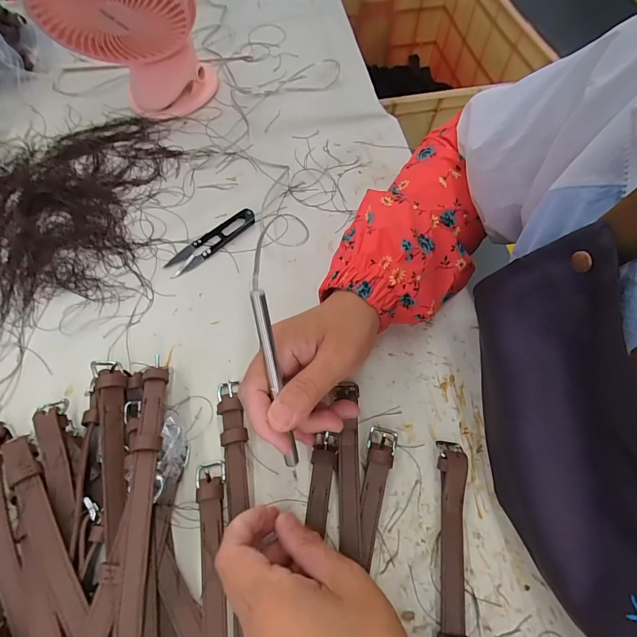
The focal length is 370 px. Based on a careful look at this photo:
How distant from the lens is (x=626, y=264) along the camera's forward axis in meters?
0.200

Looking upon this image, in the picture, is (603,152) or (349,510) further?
(349,510)

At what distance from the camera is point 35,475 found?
260 millimetres

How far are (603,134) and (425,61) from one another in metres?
1.716

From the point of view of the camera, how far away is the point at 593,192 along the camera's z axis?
212 mm

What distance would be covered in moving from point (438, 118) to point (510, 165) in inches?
34.09

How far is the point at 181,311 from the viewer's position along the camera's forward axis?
34.4 cm

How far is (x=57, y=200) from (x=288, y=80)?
0.303 m

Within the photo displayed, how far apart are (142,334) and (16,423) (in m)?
0.115

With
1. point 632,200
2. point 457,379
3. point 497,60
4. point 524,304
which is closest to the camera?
point 632,200

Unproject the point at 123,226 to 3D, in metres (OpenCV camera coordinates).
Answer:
(-0.198, -0.094, 0.378)

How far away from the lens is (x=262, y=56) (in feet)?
1.620

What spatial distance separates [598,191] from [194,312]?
31.3 cm

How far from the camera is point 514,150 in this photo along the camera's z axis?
26.0 centimetres

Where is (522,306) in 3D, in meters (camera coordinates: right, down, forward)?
(0.130, -0.008, 0.236)

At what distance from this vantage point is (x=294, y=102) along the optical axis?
1.478ft

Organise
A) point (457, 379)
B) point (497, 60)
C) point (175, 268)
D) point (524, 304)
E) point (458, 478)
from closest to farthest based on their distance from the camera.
point (524, 304) → point (458, 478) → point (457, 379) → point (175, 268) → point (497, 60)

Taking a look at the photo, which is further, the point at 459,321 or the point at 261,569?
the point at 459,321

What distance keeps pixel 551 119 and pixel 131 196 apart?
15.09 inches

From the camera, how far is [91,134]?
0.417 meters

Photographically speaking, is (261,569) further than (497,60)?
No

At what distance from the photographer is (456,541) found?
0.258 m

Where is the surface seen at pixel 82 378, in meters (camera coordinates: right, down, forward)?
(-0.201, 0.051, 0.316)
